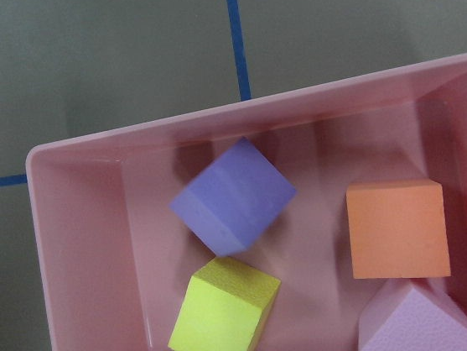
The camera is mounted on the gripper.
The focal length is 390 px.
| the purple block at (231, 201) grasp width | 3.1 inches |
| the purple block at (231, 201) depth estimate | 11.4 inches |
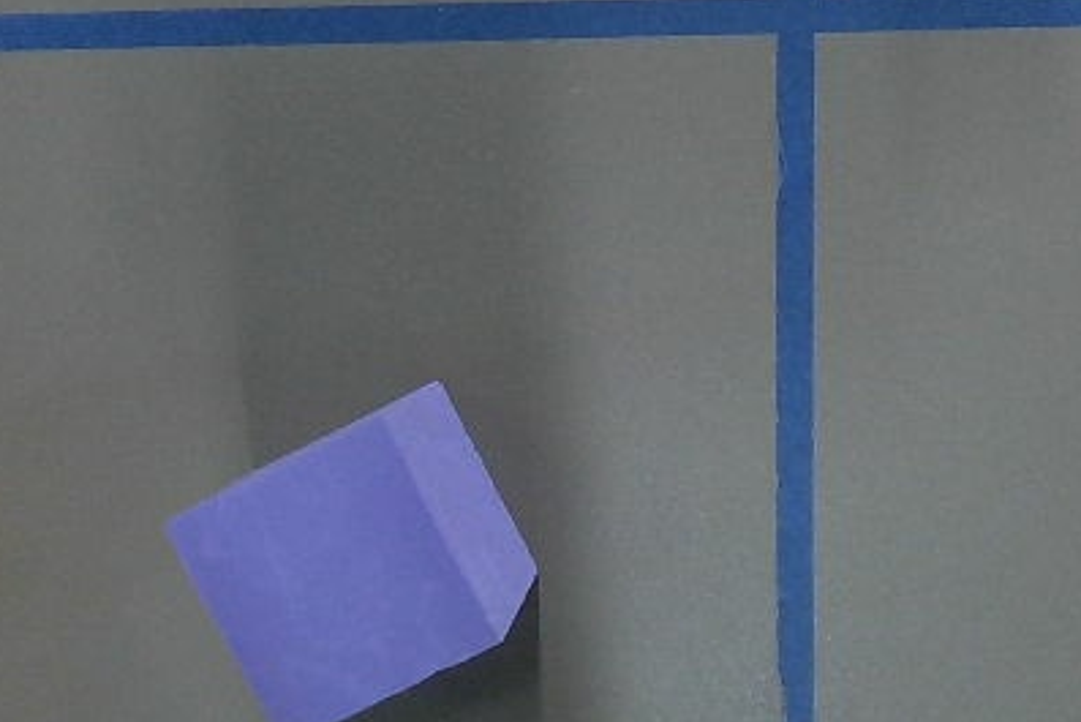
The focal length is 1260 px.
| the purple block depth estimate | 11.6 inches |
